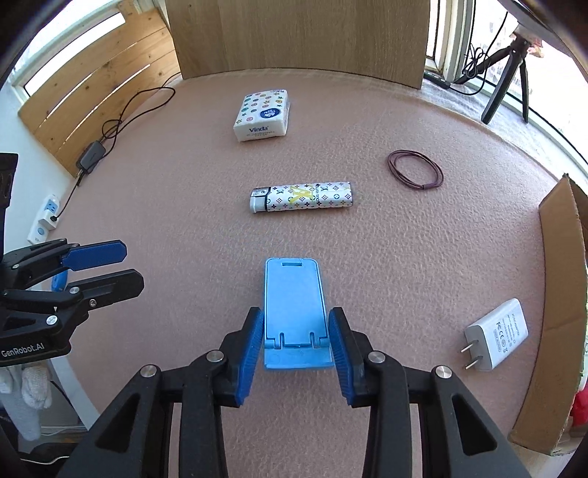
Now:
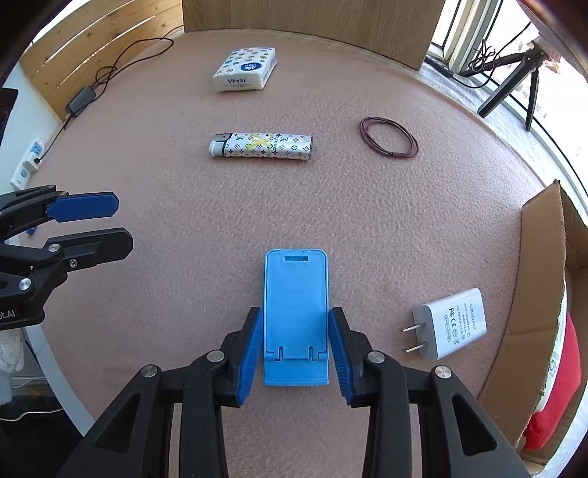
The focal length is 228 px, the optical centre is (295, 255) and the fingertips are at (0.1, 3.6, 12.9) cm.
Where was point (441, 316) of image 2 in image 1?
[491, 331]
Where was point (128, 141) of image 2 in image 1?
[154, 198]
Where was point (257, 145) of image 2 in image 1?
[300, 198]
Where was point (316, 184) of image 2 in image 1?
[364, 230]
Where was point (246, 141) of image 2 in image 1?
[288, 194]
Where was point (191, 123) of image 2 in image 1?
[221, 177]
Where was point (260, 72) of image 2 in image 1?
[281, 118]
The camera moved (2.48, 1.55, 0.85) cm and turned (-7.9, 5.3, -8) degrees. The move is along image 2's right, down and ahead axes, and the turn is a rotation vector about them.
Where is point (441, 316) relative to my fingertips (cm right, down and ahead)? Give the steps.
Same point in image 1: (491, 331)
Lens distortion: too large to triangulate
Depth ~ 10.9 cm
Right of the camera ~ 8.5 cm
Down from the camera ~ 3.5 cm
From the fingertips = (right, down, depth) - fingertips = (8.5, 3.5, 10.9) - (0.1, 3.6, 12.9) = (8.4, -0.1, -2.0) cm
Would the fingertips close on that exact spot? no
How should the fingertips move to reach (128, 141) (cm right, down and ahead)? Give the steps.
Same point in image 1: (154, 198)
Lens distortion: too large to triangulate
Depth ~ 18.4 cm
Right of the camera ~ -19.2 cm
Down from the camera ~ -13.2 cm
From the fingertips = (right, down, depth) - fingertips = (-19.2, -13.2, 18.4) - (0.1, 3.6, 12.9) = (-19.3, -16.8, 5.5) cm
Would the fingertips close on that exact spot? no
